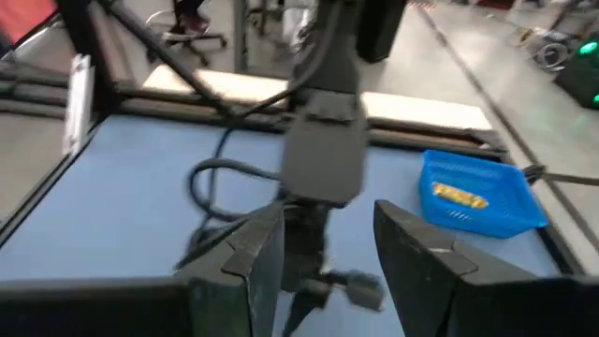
The picture puts the surface at 247,229 at a depth of 8 cm.
The picture puts the surface at 578,169 at a depth of 189 cm.
The picture puts the surface at 204,222 at a depth of 42 cm.
